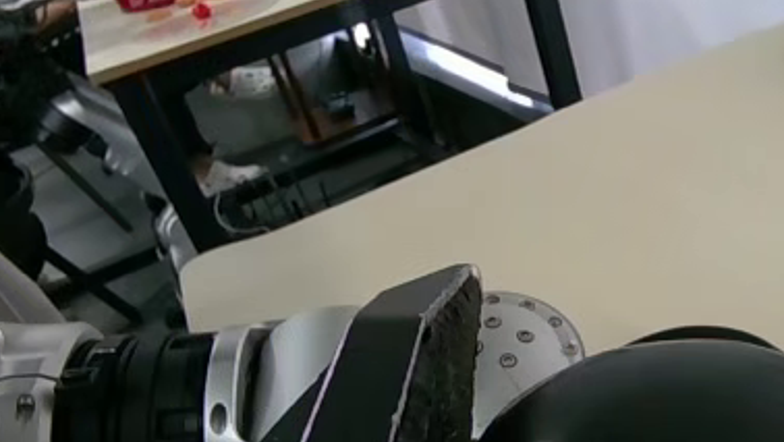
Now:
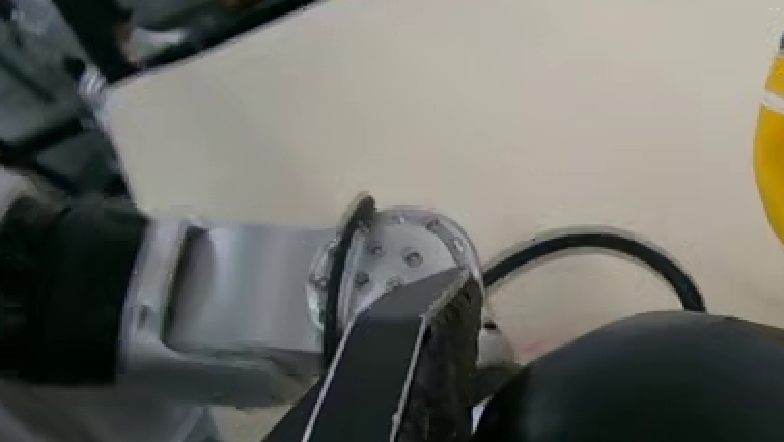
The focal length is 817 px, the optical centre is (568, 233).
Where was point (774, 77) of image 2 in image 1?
out of view
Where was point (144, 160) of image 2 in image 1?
hidden
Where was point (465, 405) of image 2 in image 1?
on the gripper
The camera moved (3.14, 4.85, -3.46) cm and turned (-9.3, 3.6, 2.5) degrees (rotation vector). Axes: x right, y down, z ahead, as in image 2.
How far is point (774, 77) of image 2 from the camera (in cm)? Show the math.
Match in image 1: out of view, so can't triangulate
Estimated depth ≈ 28.1 cm
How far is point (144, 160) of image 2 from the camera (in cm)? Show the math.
Match in image 1: hidden, so can't triangulate
Estimated depth ≈ 58.5 cm
